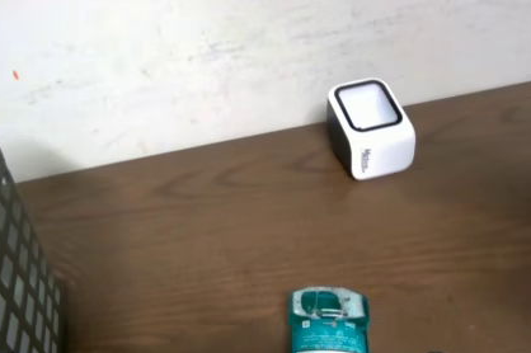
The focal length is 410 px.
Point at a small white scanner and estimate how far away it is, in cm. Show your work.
Location: (370, 127)
Edges: (358, 80), (382, 175)
Span in the image = √((382 - 358)² + (175 - 80)²) = 98 px
Actual span ≈ 13.6 cm
Distance = focal length × actual span / span in the image = 410 × 13.6 / 98 = 56.9 cm
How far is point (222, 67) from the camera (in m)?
0.597
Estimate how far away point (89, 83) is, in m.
0.586
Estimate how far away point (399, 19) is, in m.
0.584
